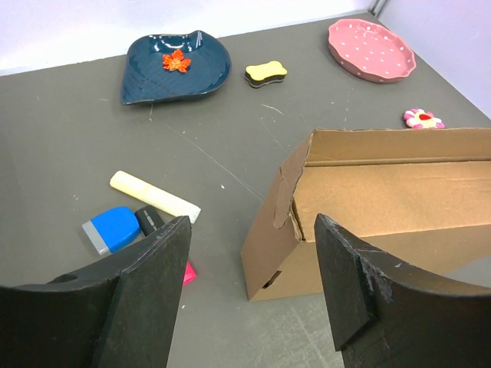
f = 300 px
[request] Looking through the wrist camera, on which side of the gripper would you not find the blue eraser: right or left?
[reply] Right
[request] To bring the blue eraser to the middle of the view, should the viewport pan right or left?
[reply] Left
